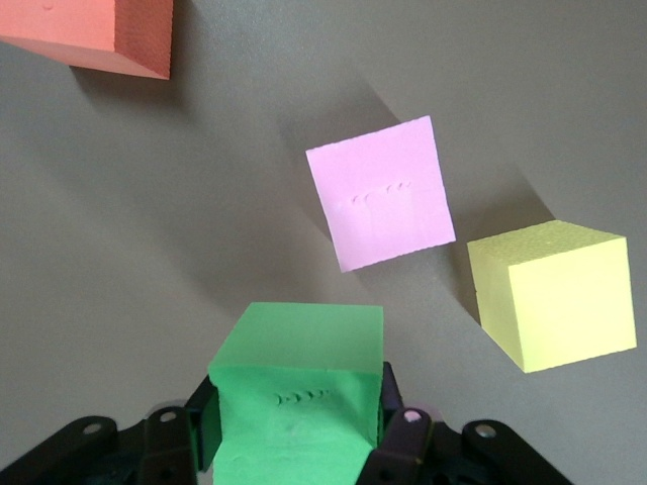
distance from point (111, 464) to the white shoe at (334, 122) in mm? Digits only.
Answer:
not in this picture
Straight-line distance, point (476, 320) to point (351, 104) in mm? Digits only.
Answer:
166
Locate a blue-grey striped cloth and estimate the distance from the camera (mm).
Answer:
not visible
Estimate the camera's range to point (602, 82). Use mm. Digits only.
Answer:
235
Which sits in front relative to the camera, point (289, 326) or the green cube?
Answer:
green cube
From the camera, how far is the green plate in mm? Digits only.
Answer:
not visible
